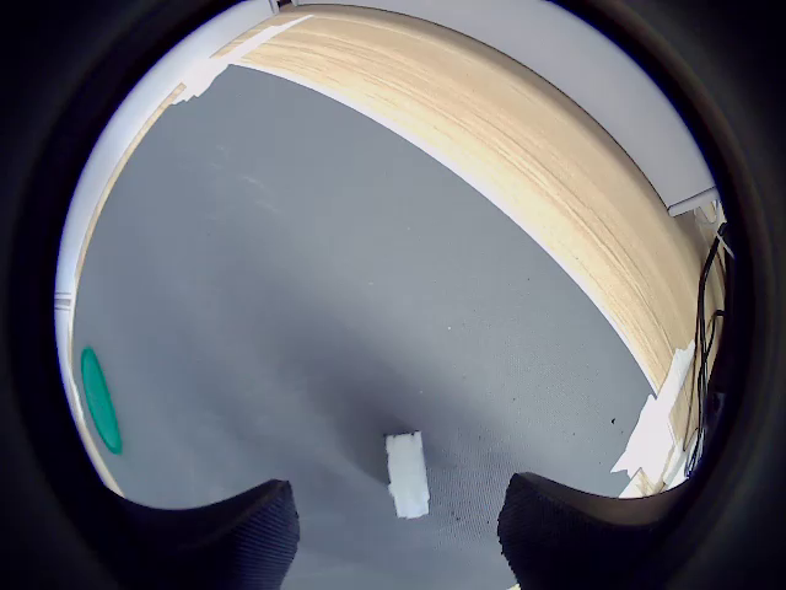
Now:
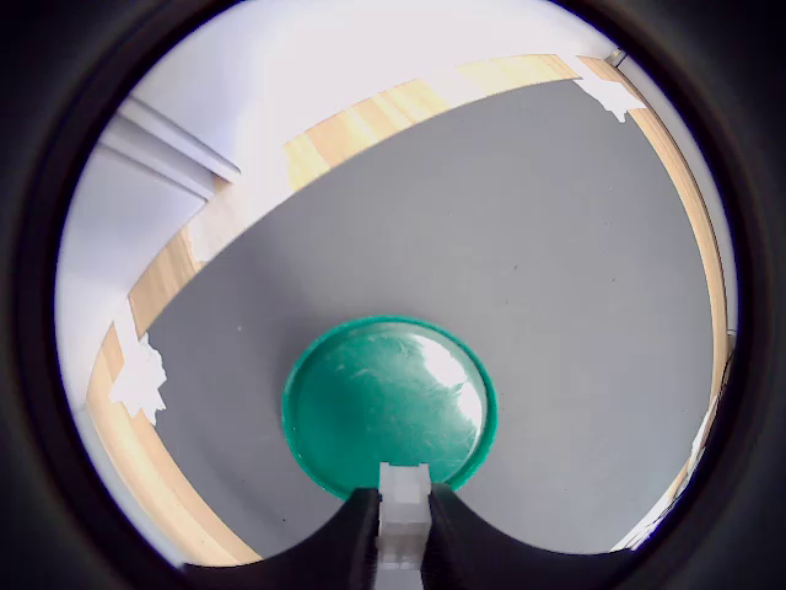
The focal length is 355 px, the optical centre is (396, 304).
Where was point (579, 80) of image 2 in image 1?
[179, 95]
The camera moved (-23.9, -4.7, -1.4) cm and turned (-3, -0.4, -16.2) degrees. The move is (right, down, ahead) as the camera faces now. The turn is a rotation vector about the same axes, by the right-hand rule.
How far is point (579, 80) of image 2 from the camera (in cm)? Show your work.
Same point in image 1: (179, 95)
Lens distortion: too large to triangulate
Estimated depth ≈ 13.7 cm
